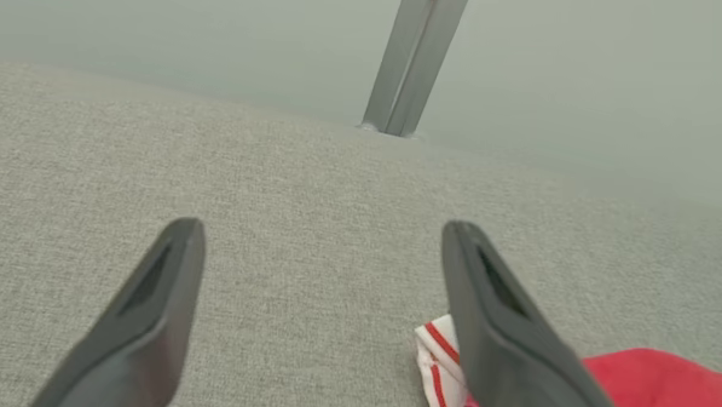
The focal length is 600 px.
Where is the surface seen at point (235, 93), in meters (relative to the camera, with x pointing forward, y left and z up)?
(0.742, 0.161, 0.141)

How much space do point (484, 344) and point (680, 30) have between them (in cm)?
81.7

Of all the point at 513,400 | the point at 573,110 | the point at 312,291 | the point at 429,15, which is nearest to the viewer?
the point at 513,400

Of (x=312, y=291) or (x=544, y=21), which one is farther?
(x=544, y=21)

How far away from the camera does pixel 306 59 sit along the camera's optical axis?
72.9 centimetres

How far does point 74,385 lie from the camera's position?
66 mm

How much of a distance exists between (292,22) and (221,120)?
32.9 cm

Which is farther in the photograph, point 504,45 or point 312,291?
point 504,45

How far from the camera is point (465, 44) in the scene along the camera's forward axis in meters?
0.746

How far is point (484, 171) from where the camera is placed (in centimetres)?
46.1

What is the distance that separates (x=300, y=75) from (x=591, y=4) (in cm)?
36.2

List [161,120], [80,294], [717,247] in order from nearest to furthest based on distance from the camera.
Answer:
[80,294]
[161,120]
[717,247]

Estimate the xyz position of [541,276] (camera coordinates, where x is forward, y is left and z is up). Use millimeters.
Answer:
(347, -102, -42)

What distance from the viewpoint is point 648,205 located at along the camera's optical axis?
50.7 cm

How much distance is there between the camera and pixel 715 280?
1.354 ft

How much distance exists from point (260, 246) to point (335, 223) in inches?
2.05

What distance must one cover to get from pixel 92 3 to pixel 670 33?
0.708 m

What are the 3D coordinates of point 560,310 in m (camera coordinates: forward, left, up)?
(0.324, -0.106, -0.057)

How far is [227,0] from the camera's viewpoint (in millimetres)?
677

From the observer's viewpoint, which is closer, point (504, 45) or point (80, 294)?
point (80, 294)

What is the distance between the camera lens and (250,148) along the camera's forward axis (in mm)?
378

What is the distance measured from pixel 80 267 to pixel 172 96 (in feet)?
0.695

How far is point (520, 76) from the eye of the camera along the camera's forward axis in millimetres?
779
